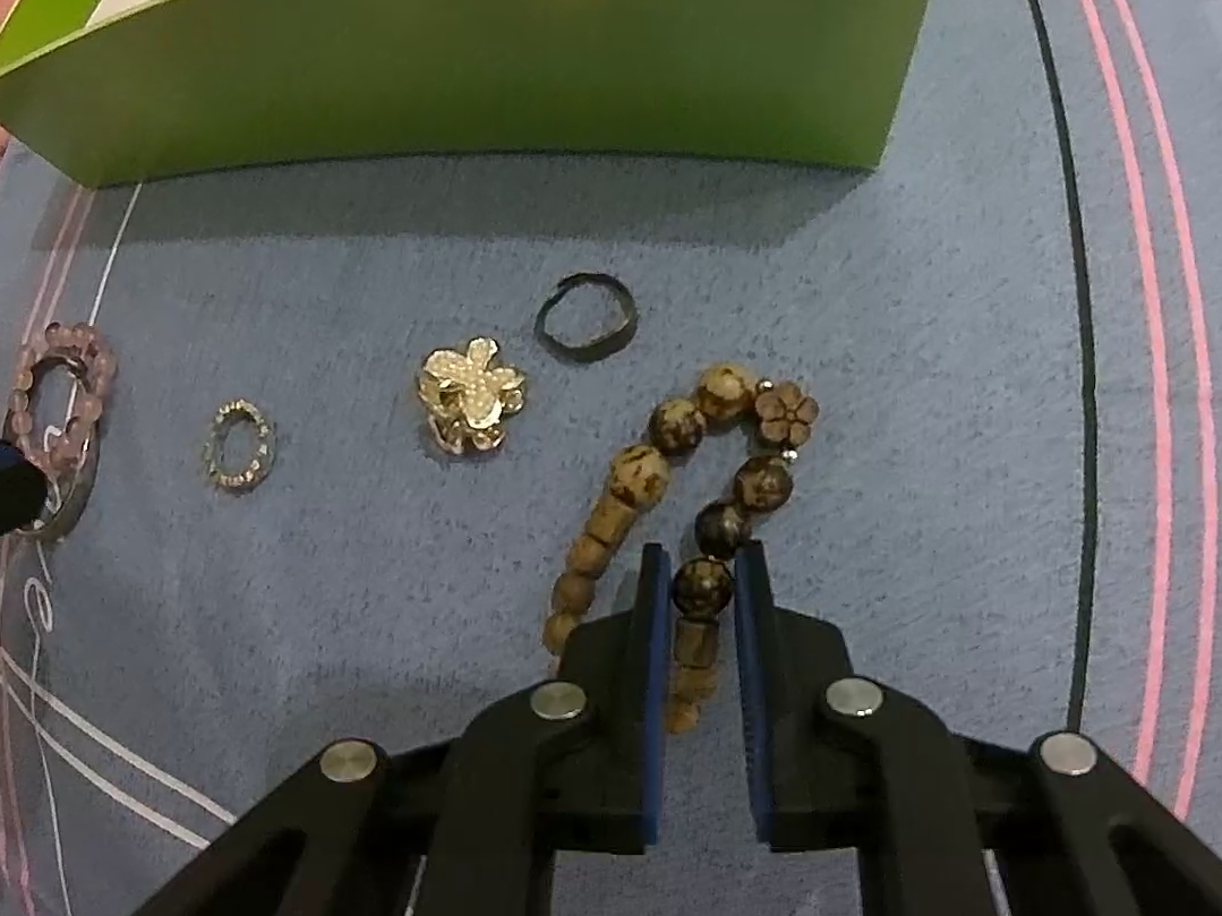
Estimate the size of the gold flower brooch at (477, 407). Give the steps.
Physical size: about 2.2 cm
Opposite edges: (458, 347), (491, 451)
Apparent size = sqrt((491 - 458)^2 + (451 - 347)^2) = 109 px
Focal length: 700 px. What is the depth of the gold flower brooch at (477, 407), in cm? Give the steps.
Distance from the camera = focal length * physical size / apparent size = 700 * 2.2 / 109 = 14.1 cm
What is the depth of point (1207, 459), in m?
0.13
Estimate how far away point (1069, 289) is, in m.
0.15
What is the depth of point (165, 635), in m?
0.13
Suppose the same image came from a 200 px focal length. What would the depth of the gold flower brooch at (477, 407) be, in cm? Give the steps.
Distance from the camera = focal length * physical size / apparent size = 200 * 2.2 / 109 = 4.0 cm
